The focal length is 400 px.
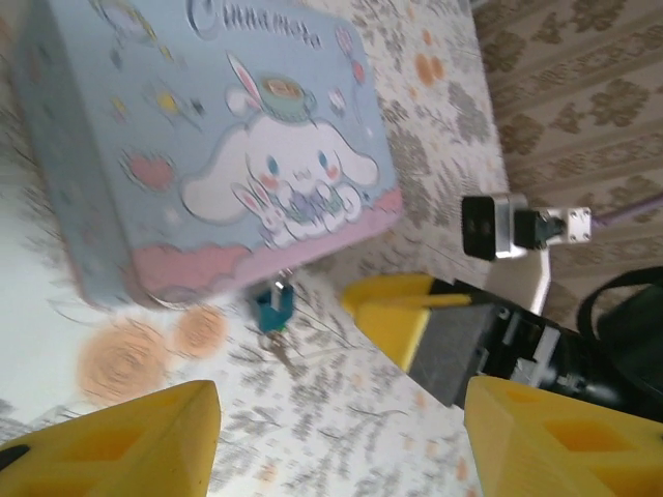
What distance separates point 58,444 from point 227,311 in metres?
0.176

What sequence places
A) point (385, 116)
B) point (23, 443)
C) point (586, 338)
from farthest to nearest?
point (385, 116) > point (586, 338) > point (23, 443)

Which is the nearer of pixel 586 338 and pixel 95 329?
pixel 95 329

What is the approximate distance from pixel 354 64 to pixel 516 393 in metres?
0.213

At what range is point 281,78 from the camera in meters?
0.193

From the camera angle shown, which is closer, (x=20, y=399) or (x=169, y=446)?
(x=169, y=446)

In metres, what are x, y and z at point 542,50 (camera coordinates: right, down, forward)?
(0.327, -0.314, 0.629)

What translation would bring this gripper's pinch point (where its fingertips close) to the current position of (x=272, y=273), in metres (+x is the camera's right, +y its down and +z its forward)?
(-0.028, -0.024, 0.079)

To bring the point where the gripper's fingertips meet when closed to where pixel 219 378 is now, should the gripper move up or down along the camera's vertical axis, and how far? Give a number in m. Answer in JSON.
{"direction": "down", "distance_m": 0.039}

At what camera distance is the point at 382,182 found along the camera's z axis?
0.246 metres

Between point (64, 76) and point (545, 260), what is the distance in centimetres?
24.7

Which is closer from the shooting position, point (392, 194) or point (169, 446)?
point (169, 446)

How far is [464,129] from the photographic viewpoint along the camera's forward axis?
546mm

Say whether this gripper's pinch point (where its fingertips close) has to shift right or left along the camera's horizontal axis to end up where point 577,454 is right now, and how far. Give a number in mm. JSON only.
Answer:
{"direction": "right", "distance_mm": 35}

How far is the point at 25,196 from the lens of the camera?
0.572ft

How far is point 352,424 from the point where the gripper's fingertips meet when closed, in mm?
231

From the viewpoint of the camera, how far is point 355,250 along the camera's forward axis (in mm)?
337

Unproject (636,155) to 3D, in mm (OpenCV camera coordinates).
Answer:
(430, -133, 569)

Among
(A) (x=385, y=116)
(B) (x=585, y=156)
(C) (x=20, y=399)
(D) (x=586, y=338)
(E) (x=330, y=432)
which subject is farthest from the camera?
(B) (x=585, y=156)

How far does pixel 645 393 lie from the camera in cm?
23.2

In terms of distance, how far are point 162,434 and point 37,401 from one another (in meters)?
0.142

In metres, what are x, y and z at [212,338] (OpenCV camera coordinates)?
(-0.070, 0.051, 0.230)

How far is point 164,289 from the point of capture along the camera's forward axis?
5.47 inches

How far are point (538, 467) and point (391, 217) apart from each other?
0.192m

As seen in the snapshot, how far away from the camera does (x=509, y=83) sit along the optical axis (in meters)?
0.667

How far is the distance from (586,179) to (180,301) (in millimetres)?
656

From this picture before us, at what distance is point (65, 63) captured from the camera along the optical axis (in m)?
0.129
